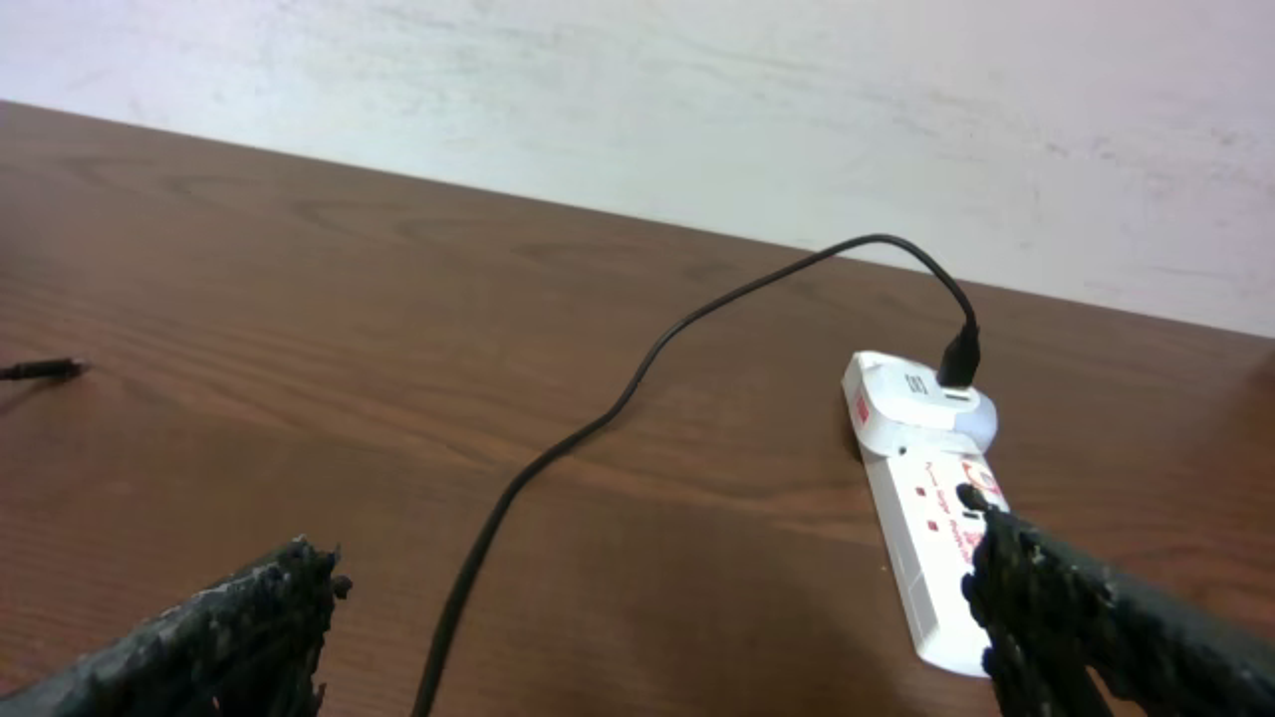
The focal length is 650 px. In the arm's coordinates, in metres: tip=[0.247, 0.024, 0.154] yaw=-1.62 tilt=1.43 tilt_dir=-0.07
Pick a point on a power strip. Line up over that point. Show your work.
Power strip: at (927, 538)
Where the gripper would land: below the picture
Error right in the picture ≈ 0.156 m
Error up in the picture ≈ 0.147 m
Picture right, in the arm's axes = (cos(yaw), sin(yaw)) = (cos(-1.62), sin(-1.62)) = (-0.049, -0.999)
Picture up, in the arm's axes = (-sin(yaw), cos(yaw)) = (0.999, -0.049)
Move = error right × picture right + error up × picture up = 0.156 × (-0.049, -0.999) + 0.147 × (0.999, -0.049) = (0.139, -0.163) m
Target = tip + move = (0.247, 0.024) + (0.139, -0.163) = (0.386, -0.139) m
Distance to move = √(0.139² + (-0.163)²) = 0.214 m
Lined up before the move (within 0.02 m)? 0.214 ≥ 0.02, so no
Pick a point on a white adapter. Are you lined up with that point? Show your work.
White adapter: at (921, 399)
Where the gripper would land: below the picture
Error right in the picture ≈ 0.161 m
Error up in the picture ≈ 0.207 m
Picture right, in the arm's axes = (cos(yaw), sin(yaw)) = (cos(-1.62), sin(-1.62)) = (-0.049, -0.999)
Picture up, in the arm's axes = (-sin(yaw), cos(yaw)) = (0.999, -0.049)
Move = error right × picture right + error up × picture up = 0.161 × (-0.049, -0.999) + 0.207 × (0.999, -0.049) = (0.199, -0.171) m
Target = tip + move = (0.247, 0.024) + (0.199, -0.171) = (0.446, -0.147) m
Distance to move = √(0.199² + (-0.171)²) = 0.262 m
Lined up (within 0.02 m)? 0.262 ≥ 0.02, so no
